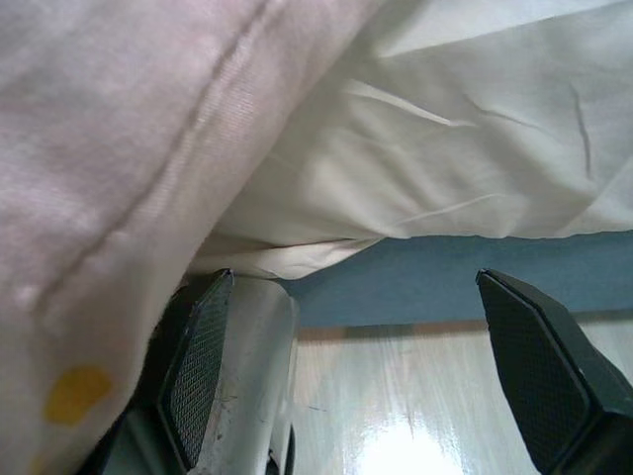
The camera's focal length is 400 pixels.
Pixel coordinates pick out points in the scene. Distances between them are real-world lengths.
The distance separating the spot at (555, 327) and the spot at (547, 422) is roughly 18 mm.
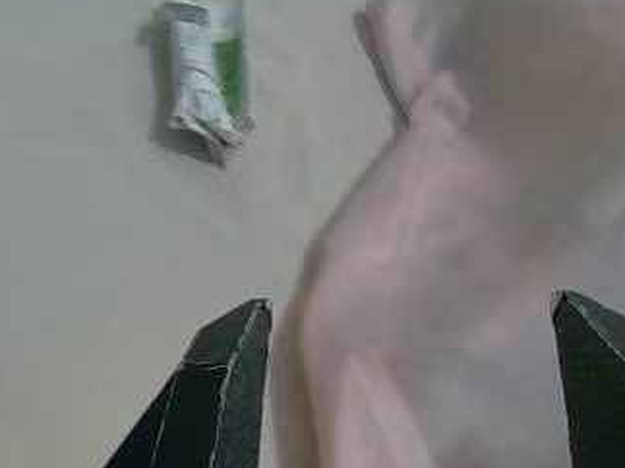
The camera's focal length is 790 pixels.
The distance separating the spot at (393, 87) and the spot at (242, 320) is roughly 339 mm.
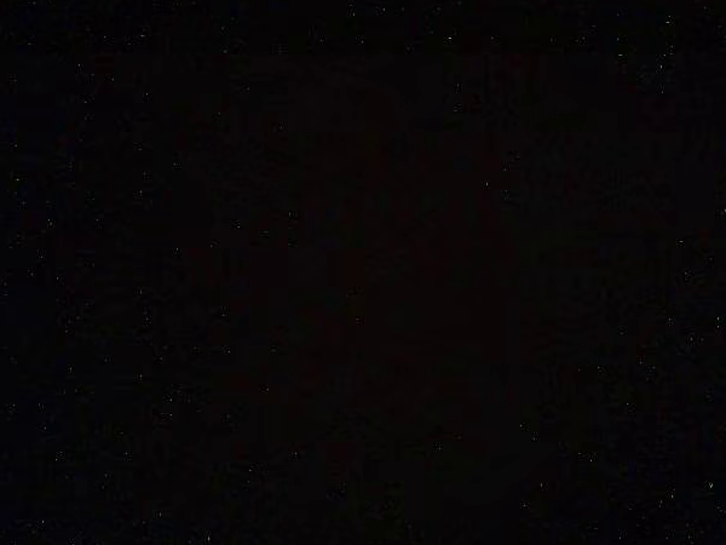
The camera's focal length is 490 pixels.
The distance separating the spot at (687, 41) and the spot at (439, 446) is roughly 54 mm.
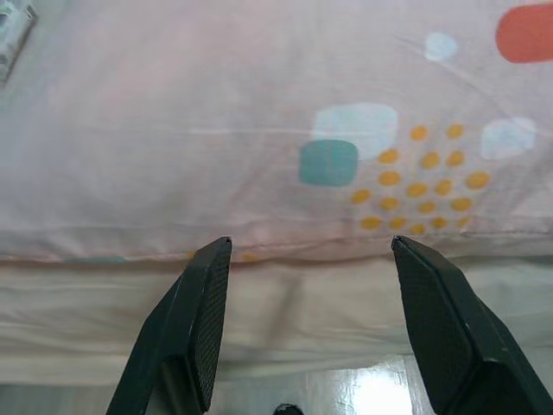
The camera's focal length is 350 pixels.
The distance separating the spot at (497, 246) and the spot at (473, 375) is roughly 138 mm.
